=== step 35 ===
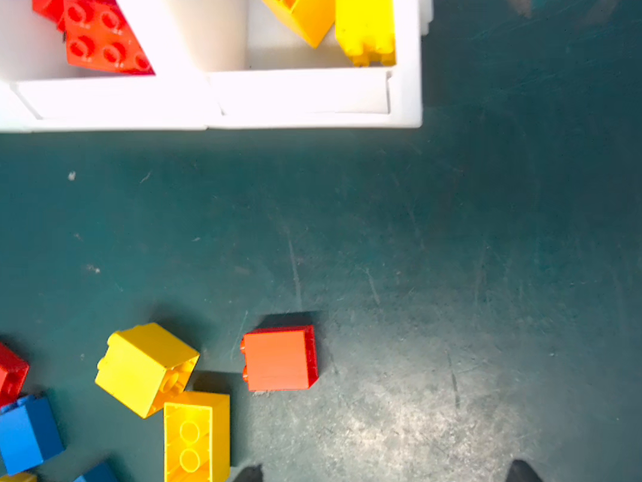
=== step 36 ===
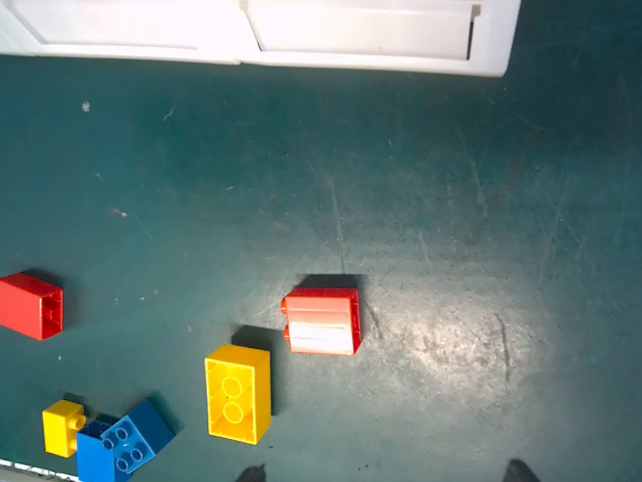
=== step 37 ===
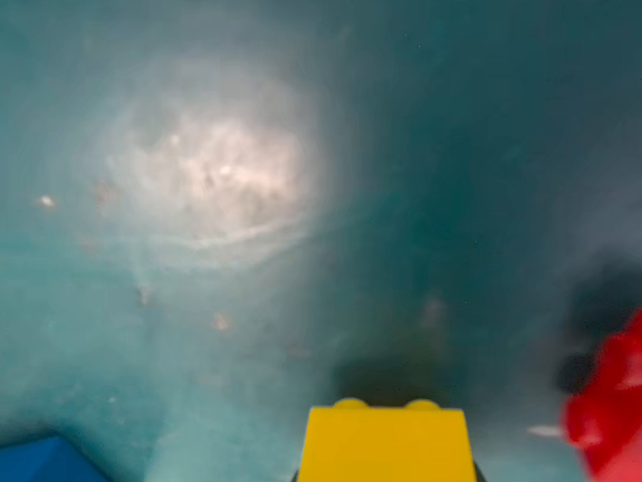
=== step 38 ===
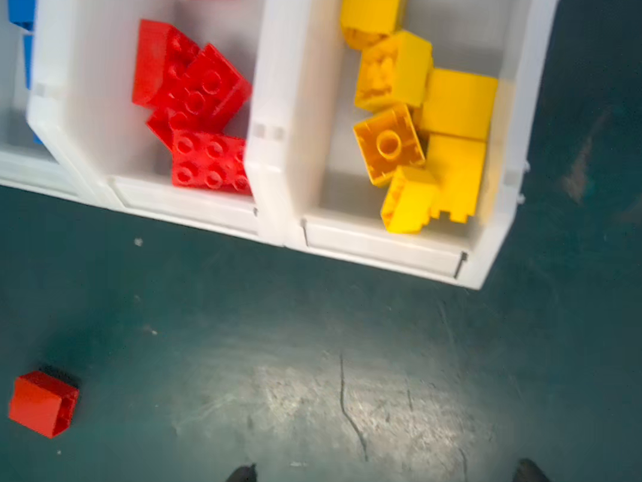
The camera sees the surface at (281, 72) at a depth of 20 centimetres.
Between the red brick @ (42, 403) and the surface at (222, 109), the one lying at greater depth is the red brick @ (42, 403).
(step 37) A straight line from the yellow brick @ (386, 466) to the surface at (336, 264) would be 4 centimetres long.
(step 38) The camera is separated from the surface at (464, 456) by 26 centimetres.
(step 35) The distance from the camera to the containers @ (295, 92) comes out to 21 centimetres.
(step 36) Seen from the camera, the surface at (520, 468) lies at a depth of 8 centimetres.
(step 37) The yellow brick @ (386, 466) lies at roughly 7 centimetres from the camera.
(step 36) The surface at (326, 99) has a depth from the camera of 21 centimetres.
